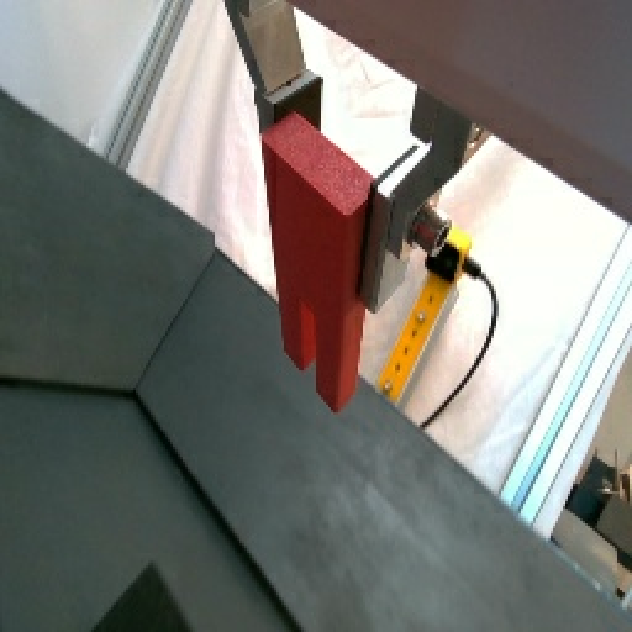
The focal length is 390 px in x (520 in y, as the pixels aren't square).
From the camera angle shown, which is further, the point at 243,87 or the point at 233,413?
the point at 243,87

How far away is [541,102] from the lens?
0.064 metres

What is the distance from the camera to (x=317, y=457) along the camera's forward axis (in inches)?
15.70

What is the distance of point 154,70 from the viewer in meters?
0.886

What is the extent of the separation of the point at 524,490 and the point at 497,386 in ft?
0.323

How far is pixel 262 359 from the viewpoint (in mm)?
473

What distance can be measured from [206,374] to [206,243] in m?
0.191

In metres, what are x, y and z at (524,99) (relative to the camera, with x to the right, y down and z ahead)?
(0.037, -0.028, 0.066)

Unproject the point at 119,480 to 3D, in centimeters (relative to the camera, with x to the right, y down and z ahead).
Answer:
(-16.2, 10.4, 33.0)

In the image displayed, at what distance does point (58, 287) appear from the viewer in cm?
37.9

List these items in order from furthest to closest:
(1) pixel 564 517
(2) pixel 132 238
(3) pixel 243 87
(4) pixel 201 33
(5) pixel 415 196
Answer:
(1) pixel 564 517
(4) pixel 201 33
(3) pixel 243 87
(2) pixel 132 238
(5) pixel 415 196

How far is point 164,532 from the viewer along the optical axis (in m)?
0.316

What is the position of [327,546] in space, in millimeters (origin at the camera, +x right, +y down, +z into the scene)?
(17, 154, 347)

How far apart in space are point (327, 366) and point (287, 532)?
0.232 metres

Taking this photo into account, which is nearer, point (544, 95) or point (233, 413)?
point (544, 95)

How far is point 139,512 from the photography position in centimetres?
31.7

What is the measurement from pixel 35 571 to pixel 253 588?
0.163 m

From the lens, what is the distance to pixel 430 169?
0.340ft

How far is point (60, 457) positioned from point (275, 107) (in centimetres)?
29.6

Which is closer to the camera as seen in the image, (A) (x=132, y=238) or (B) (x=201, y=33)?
(A) (x=132, y=238)

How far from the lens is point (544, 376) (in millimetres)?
459

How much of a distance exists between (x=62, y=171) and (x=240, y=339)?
0.236 m

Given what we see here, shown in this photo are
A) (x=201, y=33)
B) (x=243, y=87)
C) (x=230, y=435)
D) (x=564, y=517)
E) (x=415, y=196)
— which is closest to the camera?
(x=415, y=196)
